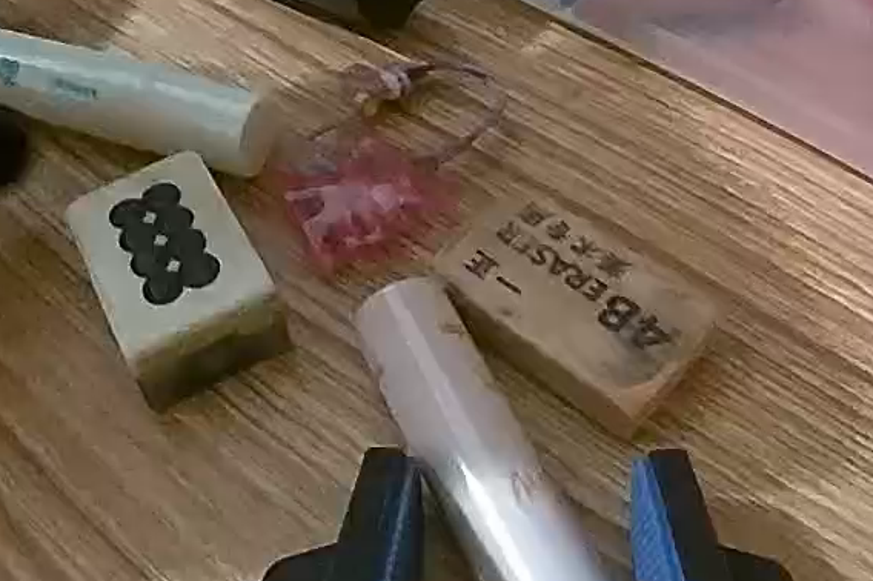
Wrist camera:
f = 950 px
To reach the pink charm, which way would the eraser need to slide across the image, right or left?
Left

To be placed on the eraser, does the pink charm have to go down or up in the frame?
Down

